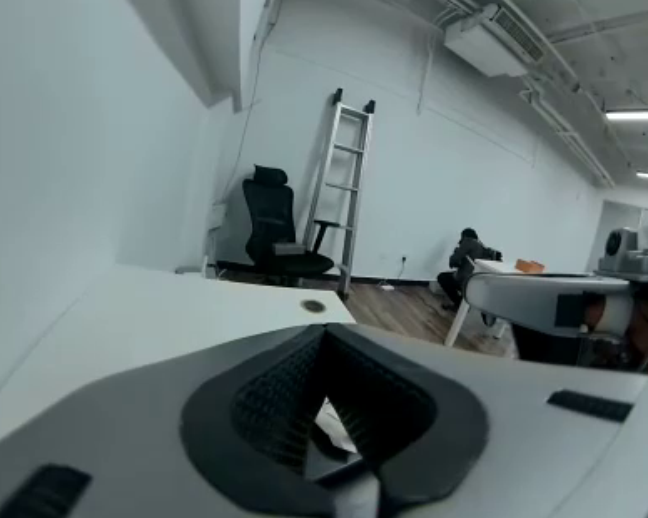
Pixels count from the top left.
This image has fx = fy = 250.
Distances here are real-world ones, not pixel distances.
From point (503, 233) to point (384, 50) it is 322 cm.
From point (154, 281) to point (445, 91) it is 334 cm.
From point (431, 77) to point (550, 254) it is 458 cm.
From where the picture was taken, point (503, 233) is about 351 cm away.
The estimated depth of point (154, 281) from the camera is 54 cm.
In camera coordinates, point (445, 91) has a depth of 241 cm.
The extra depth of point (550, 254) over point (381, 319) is 202 cm.
